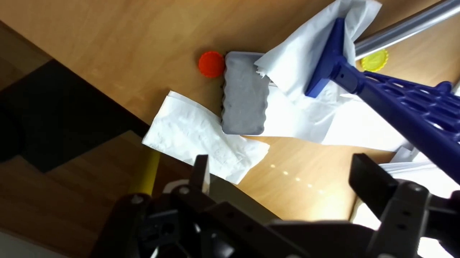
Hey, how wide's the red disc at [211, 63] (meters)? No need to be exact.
0.03 m

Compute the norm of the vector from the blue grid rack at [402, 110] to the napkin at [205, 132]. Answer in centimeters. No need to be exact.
24 cm

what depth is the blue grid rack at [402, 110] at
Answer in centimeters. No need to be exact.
21 cm

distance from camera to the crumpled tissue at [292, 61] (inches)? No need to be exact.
12 in

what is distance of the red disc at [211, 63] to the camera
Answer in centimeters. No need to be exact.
32 cm

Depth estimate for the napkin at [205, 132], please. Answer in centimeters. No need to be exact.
37 cm

